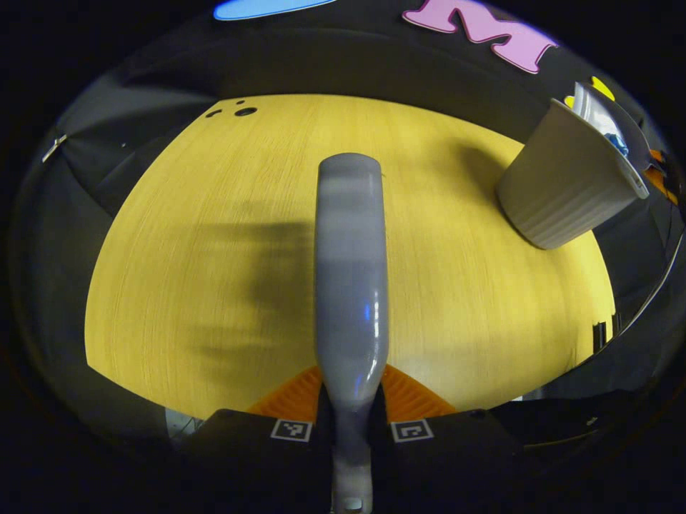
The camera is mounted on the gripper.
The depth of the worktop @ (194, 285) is 220 mm.
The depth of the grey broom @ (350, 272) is 107 mm.
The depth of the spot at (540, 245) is 289 mm.
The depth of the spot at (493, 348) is 214 mm.
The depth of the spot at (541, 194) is 223 mm.
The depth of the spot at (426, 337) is 220 mm.
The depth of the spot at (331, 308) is 103 mm.
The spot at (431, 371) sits 202 mm from the camera.
